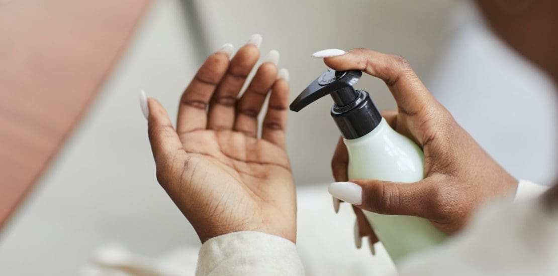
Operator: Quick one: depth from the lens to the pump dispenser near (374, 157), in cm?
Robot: About 56.2 cm.
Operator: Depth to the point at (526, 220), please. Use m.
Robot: I'd estimate 0.421 m.
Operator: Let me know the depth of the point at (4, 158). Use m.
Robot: 0.612 m.
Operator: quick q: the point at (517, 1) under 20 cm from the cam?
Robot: no
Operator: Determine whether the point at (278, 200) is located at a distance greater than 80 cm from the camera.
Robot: no
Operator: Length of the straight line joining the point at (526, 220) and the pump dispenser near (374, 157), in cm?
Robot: Just about 15.9 cm.
